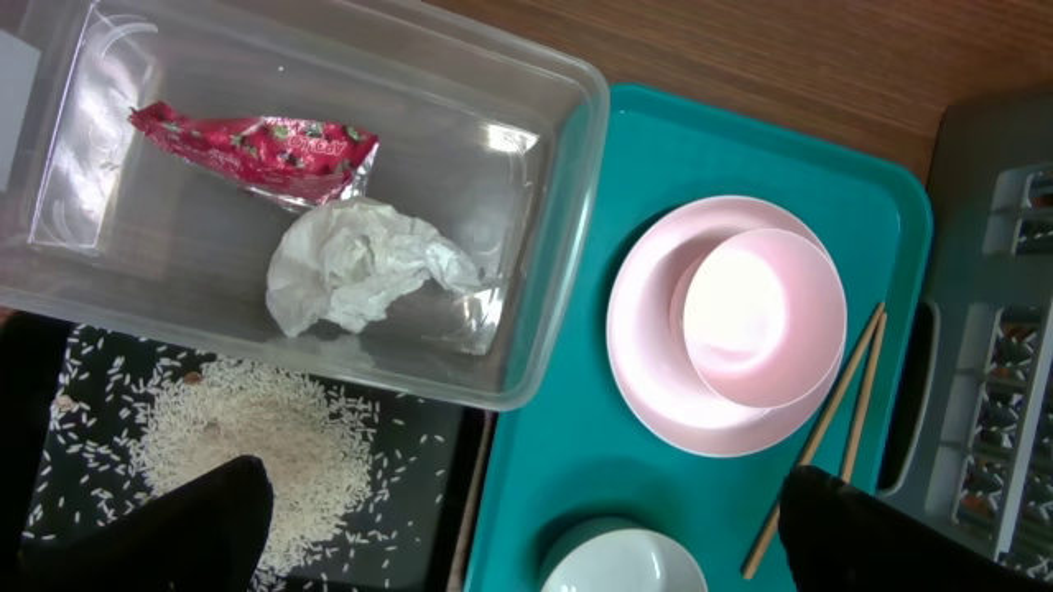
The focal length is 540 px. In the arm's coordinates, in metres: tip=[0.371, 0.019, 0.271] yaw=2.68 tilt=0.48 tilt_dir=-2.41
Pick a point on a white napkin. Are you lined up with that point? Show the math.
White napkin: pixel (359, 254)
Going straight down, the gripper lands at: (450, 339)
Gap right in the image ≈ -0.055 m
Gap up in the image ≈ 0.054 m
Image right, in the arm's axes = (cos(yaw), sin(yaw)) = (cos(2.68), sin(2.68)) = (-0.895, 0.445)
Image up, in the arm's axes = (-sin(yaw), cos(yaw)) = (-0.445, -0.895)
Move = gap right × image right + gap up × image up = -0.055 × (-0.895, 0.445) + 0.054 × (-0.445, -0.895) = (0.025, -0.073) m
Goal = tip + move = (0.371, 0.019) + (0.025, -0.073) = (0.396, -0.054) m
Distance to move = √(0.025² + (-0.073)²) = 0.077 m
Lined up (within 0.02 m)? 0.077 ≥ 0.02, so no
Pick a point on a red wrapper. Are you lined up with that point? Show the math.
Red wrapper: pixel (298, 158)
Going straight down, the gripper lands at: (450, 339)
Gap right in the image ≈ -0.093 m
Gap up in the image ≈ 0.112 m
Image right, in the arm's axes = (cos(yaw), sin(yaw)) = (cos(2.68), sin(2.68)) = (-0.895, 0.445)
Image up, in the arm's axes = (-sin(yaw), cos(yaw)) = (-0.445, -0.895)
Move = gap right × image right + gap up × image up = -0.093 × (-0.895, 0.445) + 0.112 × (-0.445, -0.895) = (0.033, -0.142) m
Goal = tip + move = (0.371, 0.019) + (0.033, -0.142) = (0.404, -0.123) m
Distance to move = √(0.033² + (-0.142)²) = 0.146 m
Lined up (within 0.02 m)? 0.146 ≥ 0.02, so no
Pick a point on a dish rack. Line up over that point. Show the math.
Dish rack: pixel (974, 484)
Going straight down, the gripper lands at: (450, 339)
Gap right in the image ≈ 0.343 m
Gap up in the image ≈ -0.093 m
Image right, in the arm's axes = (cos(yaw), sin(yaw)) = (cos(2.68), sin(2.68)) = (-0.895, 0.445)
Image up, in the arm's axes = (-sin(yaw), cos(yaw)) = (-0.445, -0.895)
Move = gap right × image right + gap up × image up = 0.343 × (-0.895, 0.445) + (-0.093) × (-0.445, -0.895) = (-0.266, 0.236) m
Goal = tip + move = (0.371, 0.019) + (-0.266, 0.236) = (0.105, 0.255) m
Distance to move = √((-0.266)² + 0.236²) = 0.356 m
Lined up before the move (within 0.02 m)? 0.356 ≥ 0.02, so no
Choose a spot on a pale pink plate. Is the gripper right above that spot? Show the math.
Pale pink plate: pixel (714, 428)
Going straight down, the gripper lands at: (450, 339)
Gap right in the image ≈ 0.191 m
Gap up in the image ≈ -0.066 m
Image right, in the arm's axes = (cos(yaw), sin(yaw)) = (cos(2.68), sin(2.68)) = (-0.895, 0.445)
Image up, in the arm's axes = (-sin(yaw), cos(yaw)) = (-0.445, -0.895)
Move = gap right × image right + gap up × image up = 0.191 × (-0.895, 0.445) + (-0.066) × (-0.445, -0.895) = (-0.142, 0.144) m
Goal = tip + move = (0.371, 0.019) + (-0.142, 0.144) = (0.229, 0.163) m
Distance to move = √((-0.142)² + 0.144²) = 0.202 m
Lined up (within 0.02 m)? 0.202 ≥ 0.02, so no
